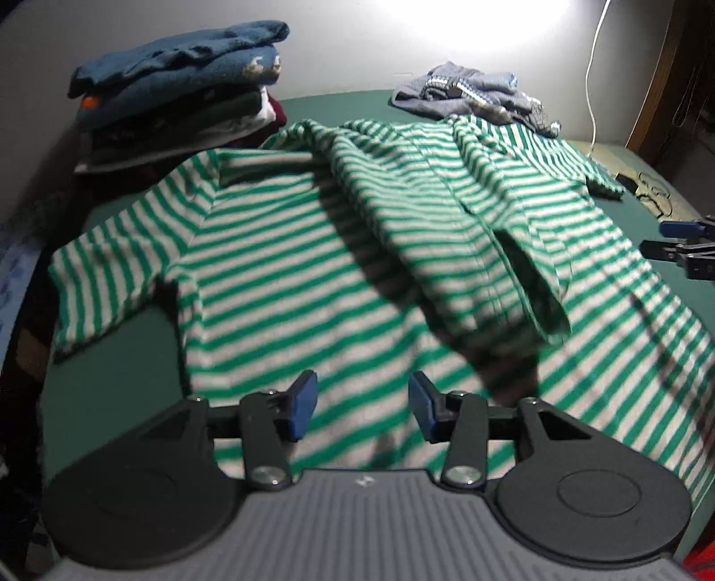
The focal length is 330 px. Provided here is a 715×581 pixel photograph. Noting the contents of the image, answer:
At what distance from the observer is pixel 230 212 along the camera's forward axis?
286 mm

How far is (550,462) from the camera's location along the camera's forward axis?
0.059 m

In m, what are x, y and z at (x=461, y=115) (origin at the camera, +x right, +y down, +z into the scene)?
(0.158, -0.307, 0.487)

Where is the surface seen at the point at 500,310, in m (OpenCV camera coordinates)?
(0.083, 0.008, 0.197)

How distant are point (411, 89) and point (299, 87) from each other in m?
0.209

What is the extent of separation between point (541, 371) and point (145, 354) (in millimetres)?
278

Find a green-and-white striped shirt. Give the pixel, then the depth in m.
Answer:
[286,250], 0.259 m

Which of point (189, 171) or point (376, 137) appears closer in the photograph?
point (189, 171)

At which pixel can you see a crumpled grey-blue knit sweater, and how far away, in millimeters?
(474, 96), 501 millimeters

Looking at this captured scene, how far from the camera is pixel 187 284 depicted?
22.3 cm

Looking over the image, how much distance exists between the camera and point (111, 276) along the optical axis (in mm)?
226

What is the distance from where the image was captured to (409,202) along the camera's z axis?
281 mm

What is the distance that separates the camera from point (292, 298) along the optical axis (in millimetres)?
230

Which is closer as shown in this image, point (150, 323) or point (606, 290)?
point (150, 323)

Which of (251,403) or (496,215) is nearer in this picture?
(251,403)

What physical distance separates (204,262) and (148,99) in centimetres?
21.0

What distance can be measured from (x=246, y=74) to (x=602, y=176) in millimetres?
542

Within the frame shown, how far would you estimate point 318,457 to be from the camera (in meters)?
0.164

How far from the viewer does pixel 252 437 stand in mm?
74
